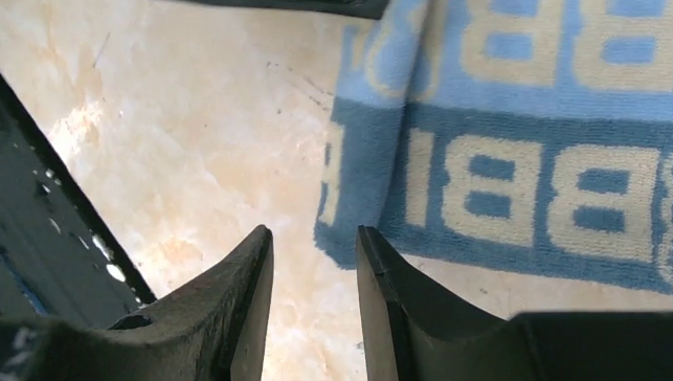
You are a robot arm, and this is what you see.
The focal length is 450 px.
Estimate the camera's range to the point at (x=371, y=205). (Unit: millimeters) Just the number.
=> 177
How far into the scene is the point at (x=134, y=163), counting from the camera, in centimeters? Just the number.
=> 23
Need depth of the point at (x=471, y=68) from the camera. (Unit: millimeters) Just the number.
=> 163
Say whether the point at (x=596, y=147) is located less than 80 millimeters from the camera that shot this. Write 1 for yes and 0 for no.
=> 0
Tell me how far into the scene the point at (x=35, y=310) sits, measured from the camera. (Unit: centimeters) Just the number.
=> 26
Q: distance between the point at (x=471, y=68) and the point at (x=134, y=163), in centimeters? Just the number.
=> 17
